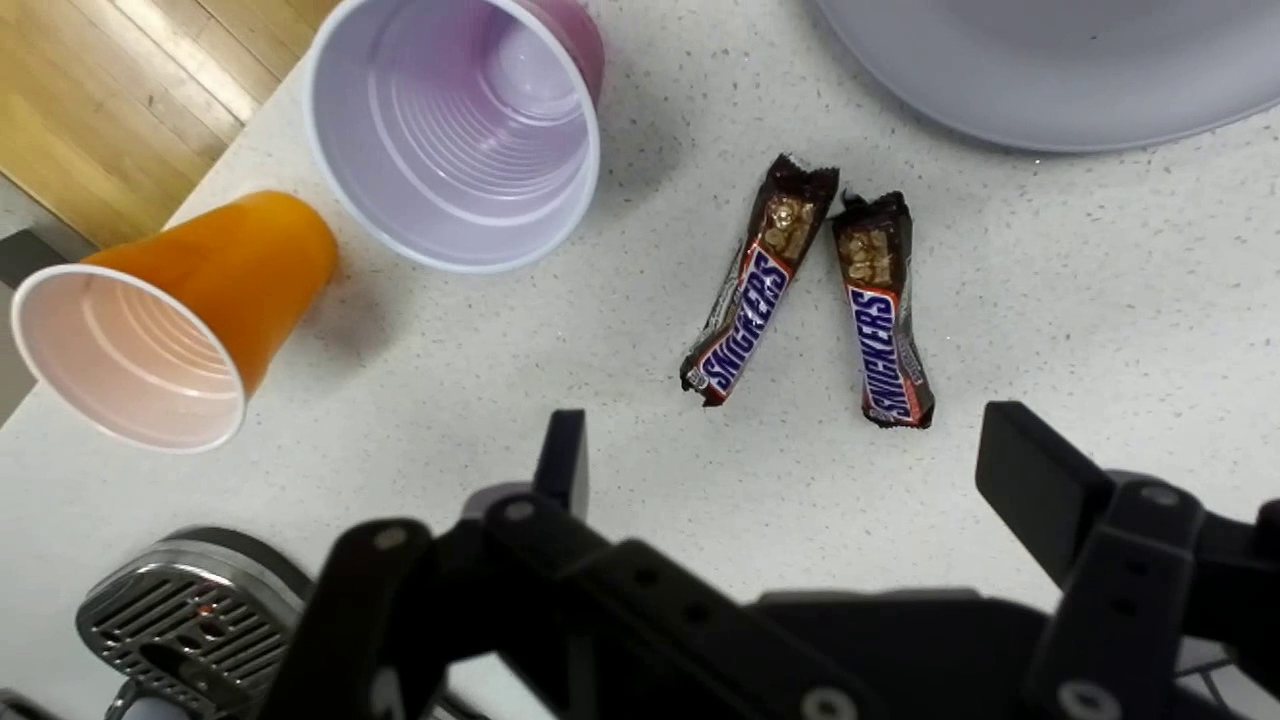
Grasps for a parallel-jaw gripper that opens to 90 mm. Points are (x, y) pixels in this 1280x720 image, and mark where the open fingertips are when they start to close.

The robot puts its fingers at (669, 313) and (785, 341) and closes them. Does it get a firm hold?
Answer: Yes

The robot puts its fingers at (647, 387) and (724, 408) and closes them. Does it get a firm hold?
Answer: No

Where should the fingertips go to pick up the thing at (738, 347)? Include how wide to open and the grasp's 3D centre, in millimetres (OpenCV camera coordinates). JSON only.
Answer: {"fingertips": [[710, 264], [791, 298]], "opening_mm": 45, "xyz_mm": [52, -35, 362]}

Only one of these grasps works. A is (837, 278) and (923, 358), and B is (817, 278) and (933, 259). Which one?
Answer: B

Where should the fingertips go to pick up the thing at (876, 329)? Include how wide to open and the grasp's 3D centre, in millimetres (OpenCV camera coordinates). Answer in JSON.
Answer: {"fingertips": [[829, 319], [930, 301]], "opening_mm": 49, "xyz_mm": [116, -20, 363]}

